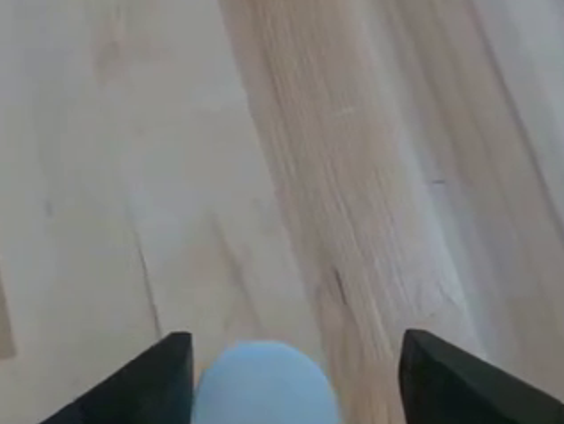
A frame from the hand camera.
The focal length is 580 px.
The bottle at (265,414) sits 10.4 centimetres from the camera.
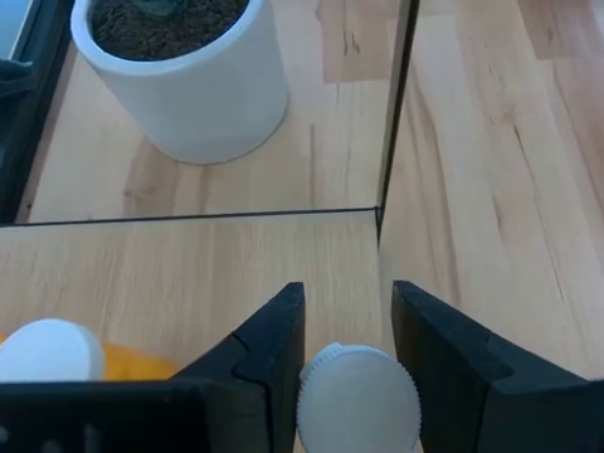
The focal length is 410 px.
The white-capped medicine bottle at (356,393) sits 7.5 centimetres from the camera.
